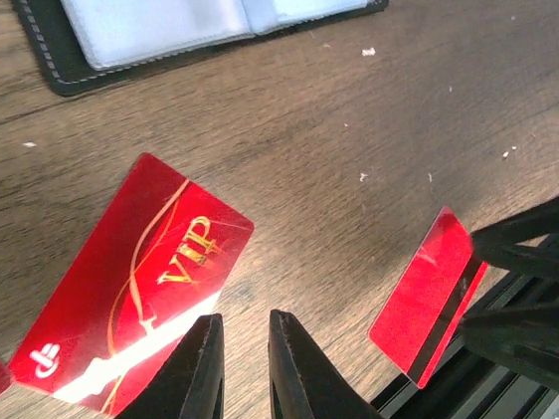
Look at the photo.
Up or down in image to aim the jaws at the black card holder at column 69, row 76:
Up.
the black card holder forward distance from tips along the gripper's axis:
58 mm.
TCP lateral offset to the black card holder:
Left 58 mm.
